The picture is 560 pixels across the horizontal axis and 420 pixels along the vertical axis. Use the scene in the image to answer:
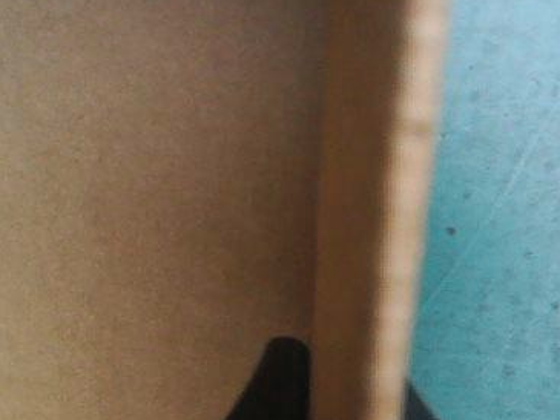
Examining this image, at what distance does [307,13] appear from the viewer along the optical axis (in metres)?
0.17

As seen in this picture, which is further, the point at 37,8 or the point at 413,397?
the point at 37,8

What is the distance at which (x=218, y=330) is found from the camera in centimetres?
18.0

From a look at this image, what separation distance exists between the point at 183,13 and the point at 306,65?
0.097ft

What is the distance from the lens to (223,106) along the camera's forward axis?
6.74 inches

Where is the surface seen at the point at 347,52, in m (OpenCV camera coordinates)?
(0.015, -0.035, 0.165)

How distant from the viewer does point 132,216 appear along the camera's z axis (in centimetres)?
17.8

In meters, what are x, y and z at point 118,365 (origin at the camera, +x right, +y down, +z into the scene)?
(-0.039, 0.037, 0.186)

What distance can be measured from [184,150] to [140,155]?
0.034 feet

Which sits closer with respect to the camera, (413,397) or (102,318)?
(413,397)

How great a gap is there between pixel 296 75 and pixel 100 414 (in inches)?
3.73

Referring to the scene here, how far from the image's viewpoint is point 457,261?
7.28 inches

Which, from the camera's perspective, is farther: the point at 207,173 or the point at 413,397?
the point at 207,173

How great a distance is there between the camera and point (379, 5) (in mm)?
163

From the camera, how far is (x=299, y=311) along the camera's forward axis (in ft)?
0.58

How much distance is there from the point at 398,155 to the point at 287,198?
0.03 m

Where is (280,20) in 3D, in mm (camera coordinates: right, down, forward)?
(0, -42, 167)

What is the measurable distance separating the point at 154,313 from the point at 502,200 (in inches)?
3.45

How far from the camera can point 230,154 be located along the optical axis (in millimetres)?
173

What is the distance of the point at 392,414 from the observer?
3.69 inches

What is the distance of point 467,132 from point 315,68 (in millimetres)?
41
